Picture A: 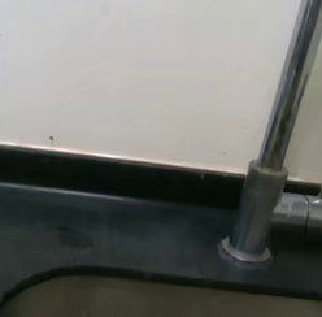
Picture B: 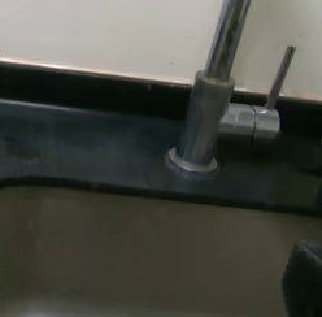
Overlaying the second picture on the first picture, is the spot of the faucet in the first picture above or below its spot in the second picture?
below
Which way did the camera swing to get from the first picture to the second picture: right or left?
right
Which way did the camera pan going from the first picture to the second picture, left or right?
right
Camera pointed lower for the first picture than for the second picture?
no
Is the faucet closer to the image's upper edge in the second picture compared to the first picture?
yes
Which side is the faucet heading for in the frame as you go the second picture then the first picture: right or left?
right
